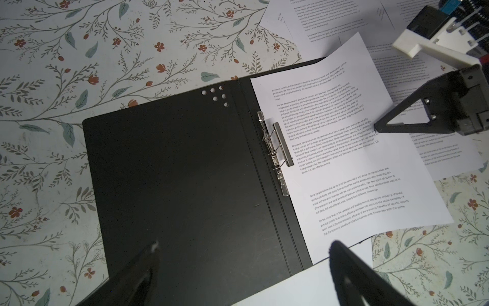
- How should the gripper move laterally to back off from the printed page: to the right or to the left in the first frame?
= left
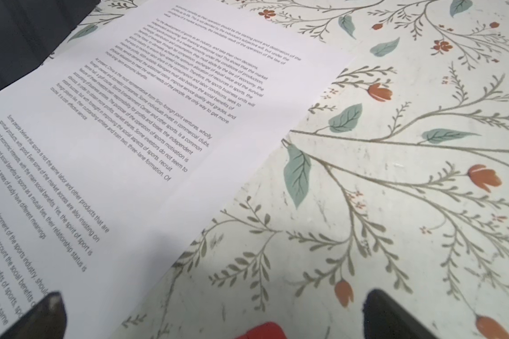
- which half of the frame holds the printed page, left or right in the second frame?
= left
